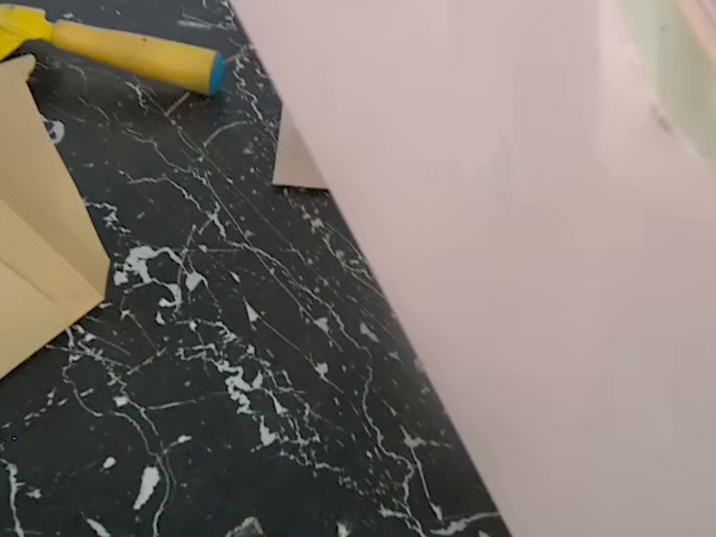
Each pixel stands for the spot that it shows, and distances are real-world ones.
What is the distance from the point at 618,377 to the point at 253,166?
233 millimetres

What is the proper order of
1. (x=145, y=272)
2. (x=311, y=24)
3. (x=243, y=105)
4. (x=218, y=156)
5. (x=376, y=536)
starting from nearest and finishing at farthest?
(x=311, y=24) → (x=376, y=536) → (x=145, y=272) → (x=218, y=156) → (x=243, y=105)

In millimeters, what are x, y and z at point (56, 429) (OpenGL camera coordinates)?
(-118, -58, -247)

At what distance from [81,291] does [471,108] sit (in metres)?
0.198

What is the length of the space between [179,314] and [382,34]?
0.161m

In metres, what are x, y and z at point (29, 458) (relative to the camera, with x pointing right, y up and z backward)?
(-0.124, -0.066, -0.239)

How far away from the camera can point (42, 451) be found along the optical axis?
0.240 m

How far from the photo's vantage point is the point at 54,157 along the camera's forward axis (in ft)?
0.947

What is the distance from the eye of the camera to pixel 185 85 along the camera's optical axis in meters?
0.368

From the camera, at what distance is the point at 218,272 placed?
30.0 centimetres

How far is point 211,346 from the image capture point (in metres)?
0.276

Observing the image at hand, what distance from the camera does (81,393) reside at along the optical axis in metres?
0.256

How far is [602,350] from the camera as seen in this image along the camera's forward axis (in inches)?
6.43

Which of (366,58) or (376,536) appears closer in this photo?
(366,58)

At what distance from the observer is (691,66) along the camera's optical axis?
0.144m

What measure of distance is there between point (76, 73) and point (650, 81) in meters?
0.346

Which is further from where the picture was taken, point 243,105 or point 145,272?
point 243,105
